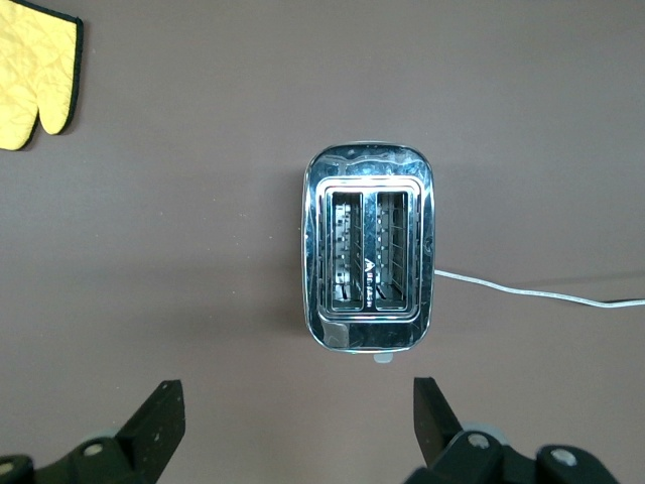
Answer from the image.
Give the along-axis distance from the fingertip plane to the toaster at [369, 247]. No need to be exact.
About 29 cm.
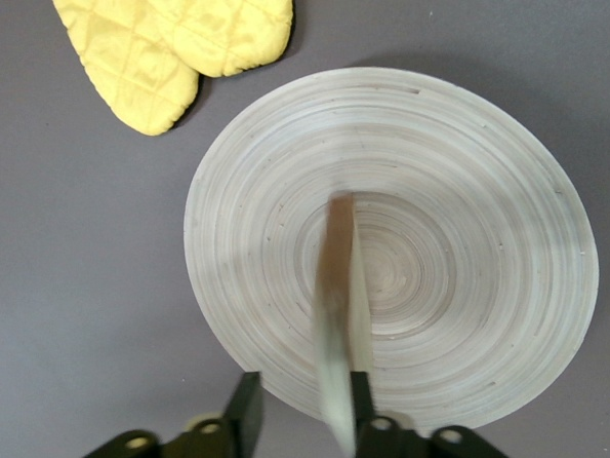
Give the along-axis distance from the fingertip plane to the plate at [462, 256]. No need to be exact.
About 13 cm.
